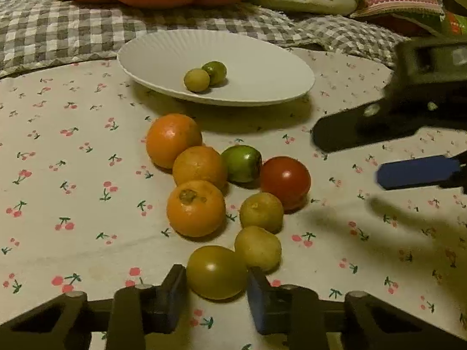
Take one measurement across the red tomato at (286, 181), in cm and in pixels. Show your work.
True size ≈ 3.6 cm
Edges: (264, 162), (305, 198)
Apparent size = sqrt((305 - 264)^2 + (198 - 162)^2) = 55 px
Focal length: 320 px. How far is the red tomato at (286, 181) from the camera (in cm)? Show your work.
Depth = focal length * true size / apparent size = 320 * 3.6 / 55 = 20.9 cm
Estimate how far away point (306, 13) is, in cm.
60.4
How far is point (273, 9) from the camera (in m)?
0.597
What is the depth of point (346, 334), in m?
0.086
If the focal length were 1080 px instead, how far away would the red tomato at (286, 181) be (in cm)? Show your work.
Depth = focal length * true size / apparent size = 1080 * 3.6 / 55 = 70.7 cm
